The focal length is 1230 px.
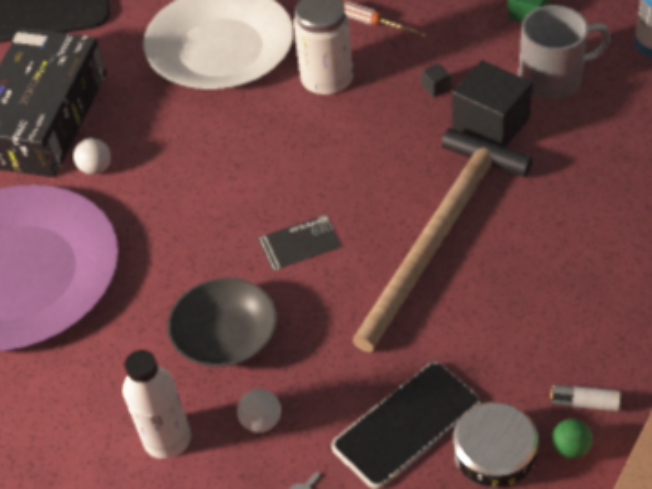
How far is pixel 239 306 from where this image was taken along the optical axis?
1387mm

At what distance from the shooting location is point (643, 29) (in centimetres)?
157.9

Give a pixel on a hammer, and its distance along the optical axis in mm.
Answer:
(439, 225), 1416 mm

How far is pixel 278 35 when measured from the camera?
1.658 m

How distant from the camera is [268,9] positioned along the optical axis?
1686 millimetres

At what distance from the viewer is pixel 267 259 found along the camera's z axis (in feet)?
4.712

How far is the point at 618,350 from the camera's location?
4.326ft

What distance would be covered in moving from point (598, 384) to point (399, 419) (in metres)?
0.217

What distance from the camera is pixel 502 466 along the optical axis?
1.202 meters

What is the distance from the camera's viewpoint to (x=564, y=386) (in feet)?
4.174

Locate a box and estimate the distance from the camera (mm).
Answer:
(491,104), 1478 mm

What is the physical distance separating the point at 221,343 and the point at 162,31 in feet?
1.676

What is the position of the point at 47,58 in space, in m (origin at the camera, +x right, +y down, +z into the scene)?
(-0.345, -0.230, 1.585)

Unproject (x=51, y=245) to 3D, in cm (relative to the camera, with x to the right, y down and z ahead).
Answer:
(-31.9, 0.2, 146.9)
